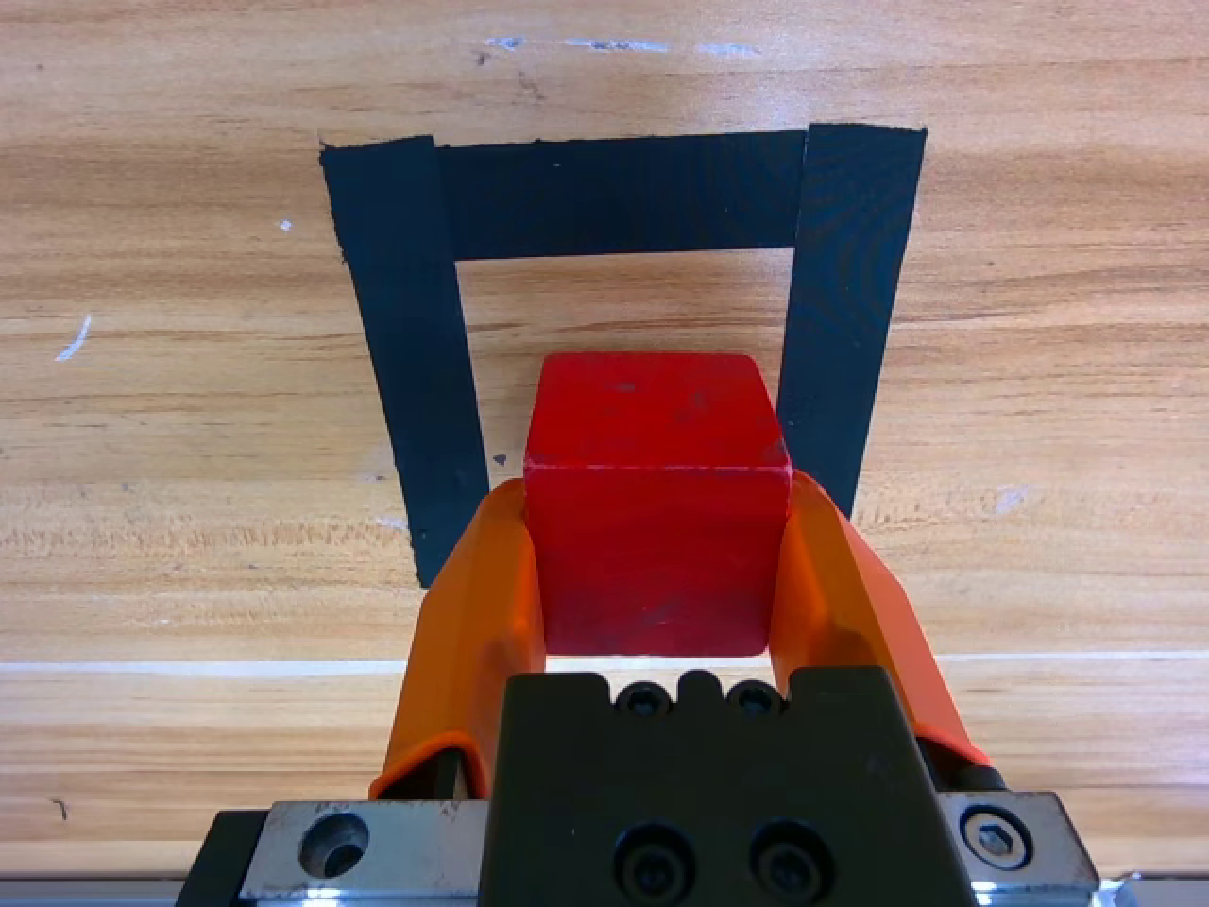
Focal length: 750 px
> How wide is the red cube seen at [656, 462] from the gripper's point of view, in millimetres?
Best guess: 39 millimetres.
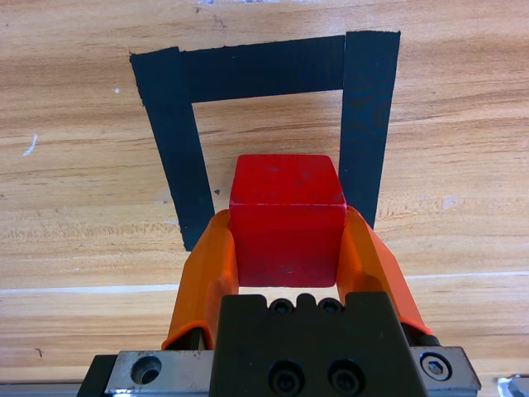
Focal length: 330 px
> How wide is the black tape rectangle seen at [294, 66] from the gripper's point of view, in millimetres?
Best guess: 19 millimetres.
